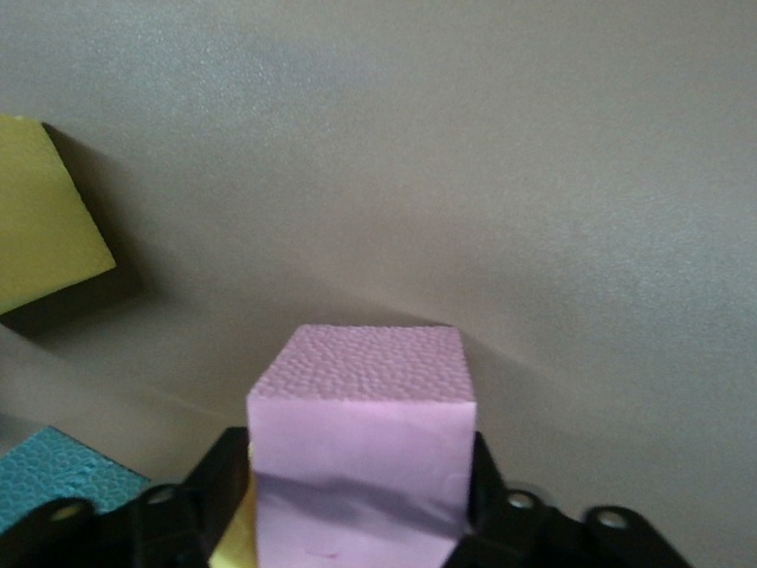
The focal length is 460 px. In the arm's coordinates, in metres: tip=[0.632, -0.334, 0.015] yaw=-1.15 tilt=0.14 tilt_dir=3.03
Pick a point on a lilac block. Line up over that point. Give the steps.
Lilac block: pixel (361, 457)
Where the gripper would land: (353, 462)
Offset right in the picture ≈ 0.009 m
Offset up in the picture ≈ 0.029 m
Picture right, in the arm's axes = (cos(yaw), sin(yaw)) = (cos(-1.15), sin(-1.15)) = (0.408, -0.913)
Picture up, in the arm's axes = (-sin(yaw), cos(yaw)) = (0.913, 0.408)
Move = offset right * picture right + offset up * picture up = 0.009 * (0.408, -0.913) + 0.029 * (0.913, 0.408) = (0.030, 0.004) m
Goal = tip + move = (0.632, -0.334) + (0.030, 0.004) = (0.662, -0.330) m
Length of the move = sqrt(0.030^2 + 0.004^2) = 0.030 m
Lined up before moving (within 0.02 m)? 0.030 >= 0.02, so no
